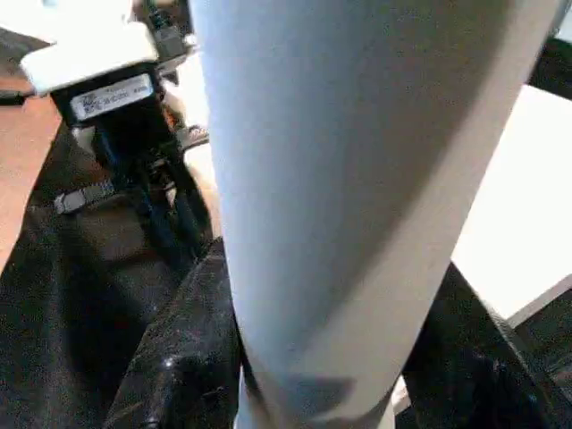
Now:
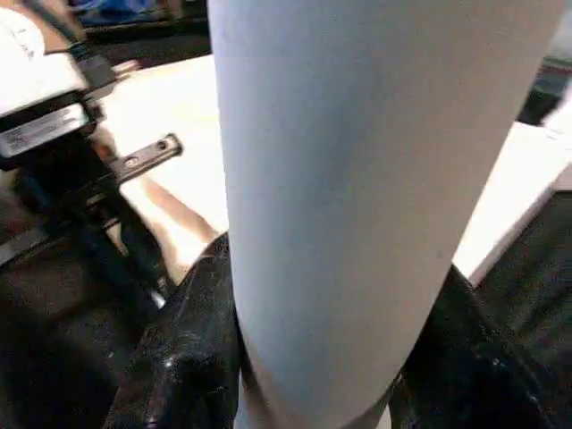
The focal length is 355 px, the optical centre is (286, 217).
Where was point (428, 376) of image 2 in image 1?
on the gripper
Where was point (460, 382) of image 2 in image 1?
on the gripper
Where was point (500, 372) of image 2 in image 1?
on the gripper
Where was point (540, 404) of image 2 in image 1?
on the gripper
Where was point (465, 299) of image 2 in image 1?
on the gripper
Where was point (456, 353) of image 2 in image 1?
on the gripper
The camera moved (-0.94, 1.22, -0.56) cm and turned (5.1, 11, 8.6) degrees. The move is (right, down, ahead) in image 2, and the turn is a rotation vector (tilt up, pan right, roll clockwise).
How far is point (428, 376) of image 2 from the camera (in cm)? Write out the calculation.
Match in image 1: it moves with the camera, so can't triangulate
Depth: about 7.2 cm
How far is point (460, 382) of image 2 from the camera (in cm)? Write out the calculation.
Match in image 1: it moves with the camera, so can't triangulate
Depth: about 6.6 cm
